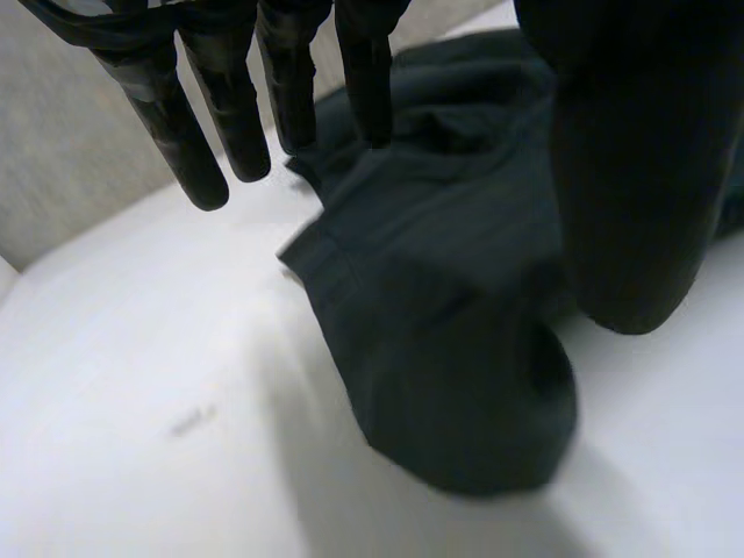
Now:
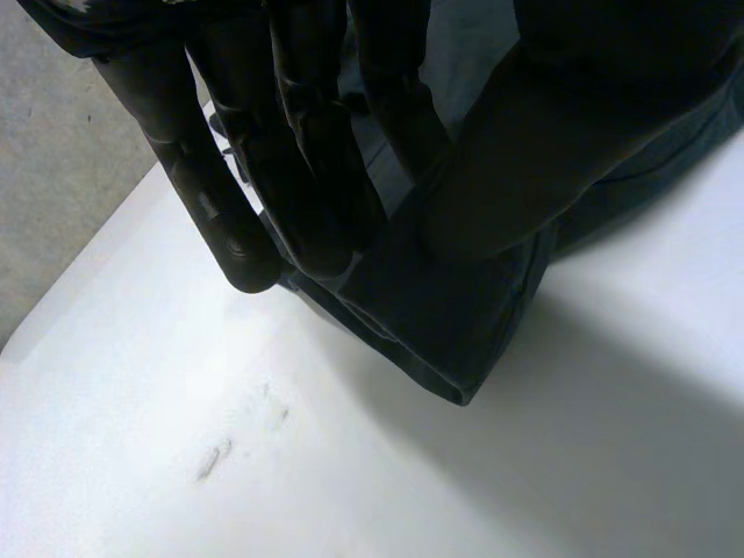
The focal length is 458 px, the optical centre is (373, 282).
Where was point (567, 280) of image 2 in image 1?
[576, 357]
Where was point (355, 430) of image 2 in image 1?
[335, 430]
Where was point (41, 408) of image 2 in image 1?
[43, 328]
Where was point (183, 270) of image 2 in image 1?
[221, 248]
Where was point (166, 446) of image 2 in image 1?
[150, 395]
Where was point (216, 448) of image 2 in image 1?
[197, 409]
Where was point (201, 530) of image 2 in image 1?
[156, 478]
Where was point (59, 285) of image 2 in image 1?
[101, 228]
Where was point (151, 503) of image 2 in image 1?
[117, 441]
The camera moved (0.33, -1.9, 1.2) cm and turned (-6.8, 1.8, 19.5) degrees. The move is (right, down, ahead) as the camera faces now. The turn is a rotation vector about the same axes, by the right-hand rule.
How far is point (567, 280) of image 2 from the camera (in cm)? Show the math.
Match in image 1: (576, 357)
Lens distortion: small
With the camera's turn undone = (576, 357) rotated by (6.8, -1.8, -19.5) degrees = (563, 234)
Shift in y = 234 − 280 = -46 px
Pixels from centre = 234 − 282 = -48 px
Depth = (focal length × move down − pixels from centre × move ahead) ÷ shift = (458 × (-1.9) − (-48) × 1.2) ÷ (-46) = (-870.2 − (-57.6)) ÷ (-46) = -812.6 ÷ (-46) = 17.7 cm
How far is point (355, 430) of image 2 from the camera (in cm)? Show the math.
Match in image 1: (335, 430)
Lens distortion: small
With the camera's turn undone = (335, 430) rotated by (6.8, -1.8, -19.5) degrees = (363, 379)
Shift in y = 379 − 430 = -51 px
Pixels from centre = 379 − 282 = 97 px
Depth = (focal length × move down − pixels from centre × move ahead) ÷ shift = (458 × (-1.9) − 97 × 1.2) ÷ (-51) = (-870.2 − 116.4) ÷ (-51) = -986.6 ÷ (-51) = 19.3 cm
